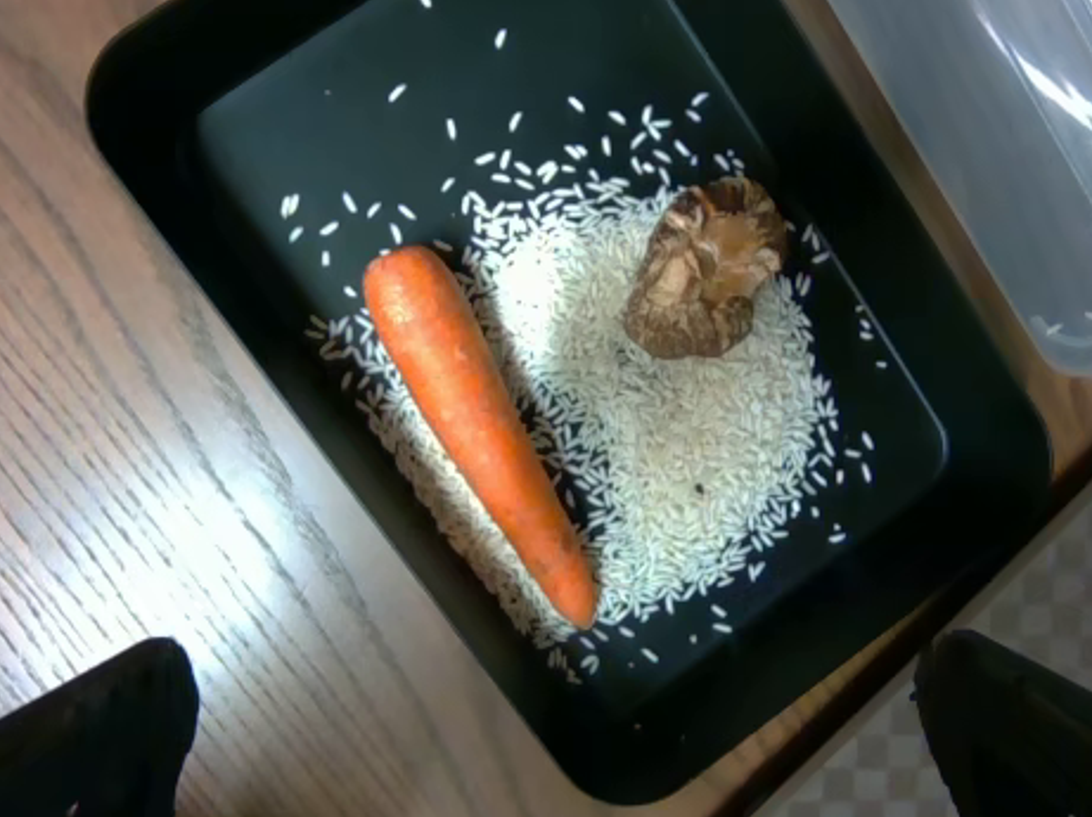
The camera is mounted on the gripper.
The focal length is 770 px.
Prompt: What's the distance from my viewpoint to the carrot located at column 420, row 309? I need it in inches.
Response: Its depth is about 8.9 in.

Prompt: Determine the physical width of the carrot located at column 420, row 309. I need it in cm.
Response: I'd say 2.3 cm.

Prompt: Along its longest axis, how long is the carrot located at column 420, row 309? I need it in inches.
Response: Roughly 5.2 in.

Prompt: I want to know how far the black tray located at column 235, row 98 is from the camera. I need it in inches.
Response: Around 9.7 in.

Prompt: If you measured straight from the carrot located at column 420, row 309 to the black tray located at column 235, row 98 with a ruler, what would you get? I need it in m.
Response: They're about 0.096 m apart.

